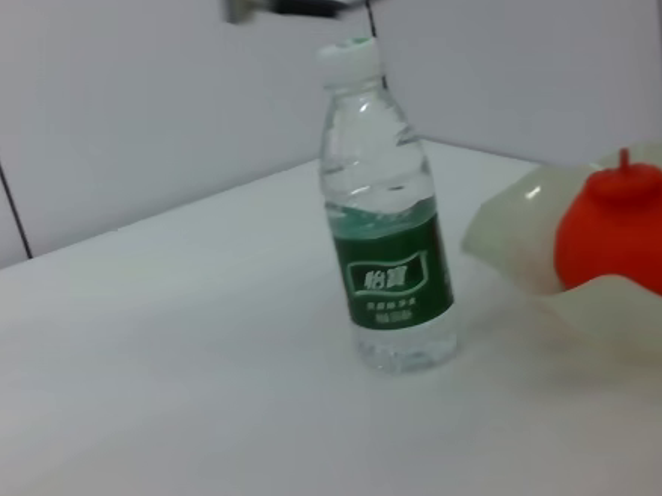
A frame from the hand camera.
[request] Is it the bottle @ [389, 244] or the spot at pixel [171, 265] that's closer to the camera?
[a] the bottle @ [389, 244] [b] the spot at pixel [171, 265]
[reply] a
[request] How much distance lies between the fruit plate @ [508, 230] and the spot at pixel [171, 265], point to point?
[a] 0.320 m [b] 1.452 m [c] 0.682 m [d] 3.094 m
[reply] a
[request] Check whether the distance from the camera to the spot at pixel [626, 227] is below 0.8 m.
[a] No [b] Yes
[reply] b
[request] Check whether the orange @ [635, 230] lies at a greater depth than the spot at pixel [55, 71].
[a] Yes [b] No
[reply] b
[request] Answer this for the image: the spot at pixel [91, 327] closer to the camera than the fruit plate @ [508, 230]?
[a] Yes [b] No
[reply] b
